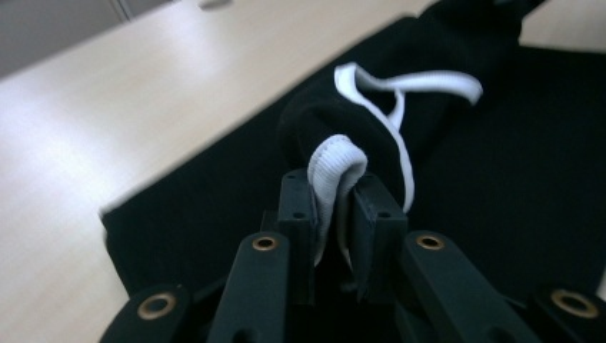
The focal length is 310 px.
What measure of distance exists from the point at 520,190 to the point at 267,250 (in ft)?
0.553

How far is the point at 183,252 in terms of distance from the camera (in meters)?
0.175

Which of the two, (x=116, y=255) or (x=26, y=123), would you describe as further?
(x=26, y=123)

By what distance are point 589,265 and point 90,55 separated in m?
0.491

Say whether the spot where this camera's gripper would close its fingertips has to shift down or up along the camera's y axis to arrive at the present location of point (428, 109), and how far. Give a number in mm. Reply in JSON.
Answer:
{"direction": "up", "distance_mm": 50}

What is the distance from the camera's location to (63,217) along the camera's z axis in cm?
20.6

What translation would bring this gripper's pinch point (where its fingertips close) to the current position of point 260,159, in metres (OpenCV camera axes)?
(-0.039, -0.016, 0.105)

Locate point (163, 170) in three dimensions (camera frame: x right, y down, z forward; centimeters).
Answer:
(-10.1, -0.1, 22.3)

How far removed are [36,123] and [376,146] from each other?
0.323 m

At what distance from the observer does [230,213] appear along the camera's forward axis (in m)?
0.190

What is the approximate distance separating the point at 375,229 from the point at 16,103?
407mm

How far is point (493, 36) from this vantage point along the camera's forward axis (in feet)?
0.703

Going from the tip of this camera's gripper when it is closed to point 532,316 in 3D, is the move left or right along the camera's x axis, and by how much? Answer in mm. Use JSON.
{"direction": "right", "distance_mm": 34}

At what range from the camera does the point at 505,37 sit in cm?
21.4

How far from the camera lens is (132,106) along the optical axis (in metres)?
0.287

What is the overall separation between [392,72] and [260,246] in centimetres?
19.0

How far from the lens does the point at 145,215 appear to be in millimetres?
196

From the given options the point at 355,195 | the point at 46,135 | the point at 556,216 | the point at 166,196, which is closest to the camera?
the point at 355,195

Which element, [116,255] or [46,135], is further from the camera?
[46,135]

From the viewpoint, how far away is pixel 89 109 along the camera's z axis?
0.293 metres

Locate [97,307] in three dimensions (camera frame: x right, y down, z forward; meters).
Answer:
(-0.108, 0.072, 0.162)

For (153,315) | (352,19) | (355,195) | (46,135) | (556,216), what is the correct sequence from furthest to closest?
(352,19)
(46,135)
(556,216)
(355,195)
(153,315)

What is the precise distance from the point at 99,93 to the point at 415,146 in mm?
306

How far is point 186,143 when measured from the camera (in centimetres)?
24.0

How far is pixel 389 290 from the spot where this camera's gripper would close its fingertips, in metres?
0.041

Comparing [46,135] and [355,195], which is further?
[46,135]

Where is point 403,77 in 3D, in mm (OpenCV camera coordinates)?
(71, -66, 218)
